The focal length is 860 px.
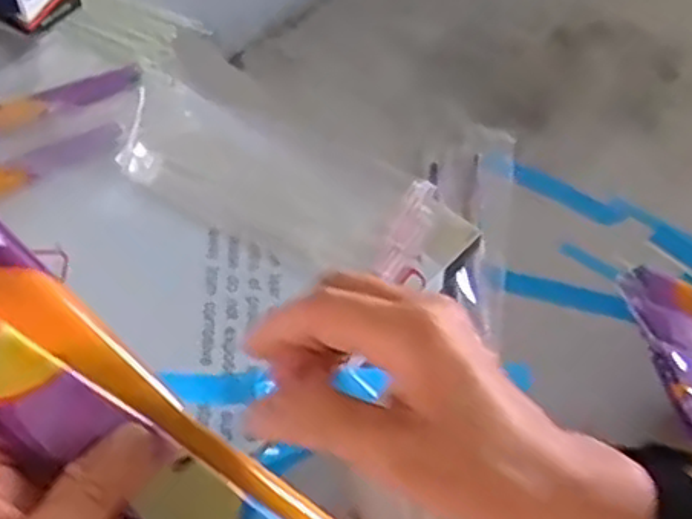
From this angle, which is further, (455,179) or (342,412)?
(455,179)

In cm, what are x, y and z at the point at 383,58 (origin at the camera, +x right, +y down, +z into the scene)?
(6.6, -35.4, 148.2)

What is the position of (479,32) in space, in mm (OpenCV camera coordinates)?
(262, -446, 1650)

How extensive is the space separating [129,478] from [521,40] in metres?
1.421

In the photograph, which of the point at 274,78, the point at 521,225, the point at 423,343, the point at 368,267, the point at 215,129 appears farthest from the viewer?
the point at 274,78

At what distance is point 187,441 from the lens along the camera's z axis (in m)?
0.384

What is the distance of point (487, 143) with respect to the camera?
1.447 metres

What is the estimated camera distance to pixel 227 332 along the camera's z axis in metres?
0.714

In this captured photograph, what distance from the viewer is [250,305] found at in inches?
28.72

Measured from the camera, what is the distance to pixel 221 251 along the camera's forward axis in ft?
2.506

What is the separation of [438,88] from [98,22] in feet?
2.345

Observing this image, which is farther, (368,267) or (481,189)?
(481,189)

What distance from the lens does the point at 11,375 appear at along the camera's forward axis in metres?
0.345

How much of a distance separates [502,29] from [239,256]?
1033 mm

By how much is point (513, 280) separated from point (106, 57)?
25.96 inches

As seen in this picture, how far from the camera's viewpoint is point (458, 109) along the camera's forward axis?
1487 mm

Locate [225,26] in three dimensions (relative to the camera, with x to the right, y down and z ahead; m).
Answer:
(-0.235, -0.455, 1.630)

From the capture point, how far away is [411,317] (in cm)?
33.6

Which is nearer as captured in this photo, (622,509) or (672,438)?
(622,509)

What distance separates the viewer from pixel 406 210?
0.788 meters

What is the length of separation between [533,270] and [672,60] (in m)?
0.531

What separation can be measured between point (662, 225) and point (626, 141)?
25.3cm

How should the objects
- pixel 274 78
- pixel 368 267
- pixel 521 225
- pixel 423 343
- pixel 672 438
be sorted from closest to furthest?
pixel 423 343, pixel 368 267, pixel 672 438, pixel 521 225, pixel 274 78
